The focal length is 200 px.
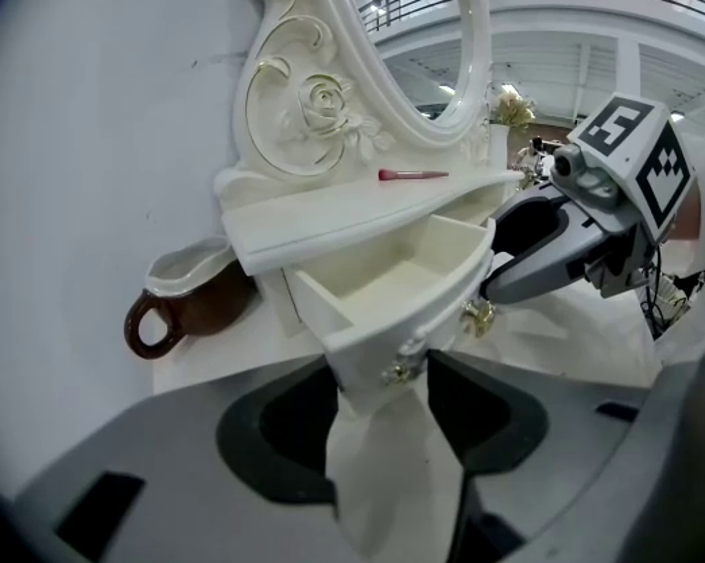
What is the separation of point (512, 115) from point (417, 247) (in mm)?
722

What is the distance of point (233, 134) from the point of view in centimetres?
16.6

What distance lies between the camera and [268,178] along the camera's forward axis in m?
0.189

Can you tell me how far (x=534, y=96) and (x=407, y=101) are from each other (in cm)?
480.4

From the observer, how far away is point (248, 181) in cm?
17.9

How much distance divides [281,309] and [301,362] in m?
0.078

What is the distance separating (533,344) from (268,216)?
248 millimetres

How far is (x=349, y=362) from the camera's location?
0.269 ft

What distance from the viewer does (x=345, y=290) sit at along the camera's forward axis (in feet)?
0.505

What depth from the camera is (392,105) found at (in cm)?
21.6

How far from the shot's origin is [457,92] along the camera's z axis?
33.9 cm

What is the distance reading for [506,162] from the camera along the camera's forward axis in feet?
1.656

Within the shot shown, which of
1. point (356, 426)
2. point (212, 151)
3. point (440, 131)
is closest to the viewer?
point (356, 426)

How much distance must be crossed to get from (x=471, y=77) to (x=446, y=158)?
0.274 m

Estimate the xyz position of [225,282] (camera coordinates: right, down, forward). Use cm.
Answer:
(-11.0, 0.2, 16.7)

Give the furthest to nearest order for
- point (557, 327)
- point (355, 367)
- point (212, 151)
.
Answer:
point (212, 151)
point (557, 327)
point (355, 367)

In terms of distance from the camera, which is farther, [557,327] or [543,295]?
[543,295]

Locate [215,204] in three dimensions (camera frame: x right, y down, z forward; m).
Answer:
(-0.152, -0.080, 0.194)

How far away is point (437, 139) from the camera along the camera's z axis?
0.978 ft

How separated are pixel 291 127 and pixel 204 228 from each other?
144 millimetres

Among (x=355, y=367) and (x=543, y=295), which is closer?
(x=355, y=367)

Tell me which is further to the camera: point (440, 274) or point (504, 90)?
point (504, 90)

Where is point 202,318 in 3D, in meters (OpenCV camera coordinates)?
(-0.130, 0.034, 0.161)
